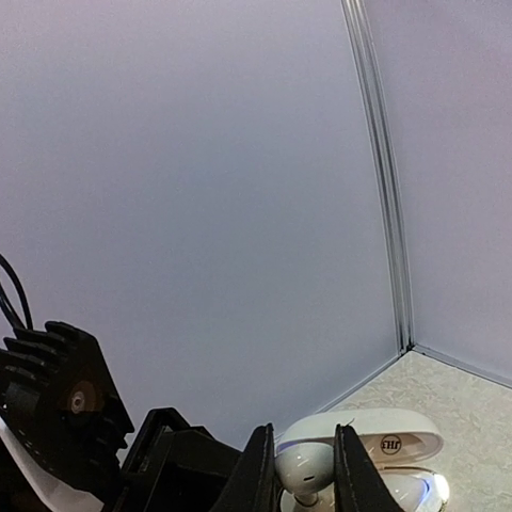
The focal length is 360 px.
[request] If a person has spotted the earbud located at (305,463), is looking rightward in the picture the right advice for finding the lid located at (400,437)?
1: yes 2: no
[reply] 1
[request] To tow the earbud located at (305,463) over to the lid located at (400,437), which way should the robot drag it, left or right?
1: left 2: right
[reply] 2
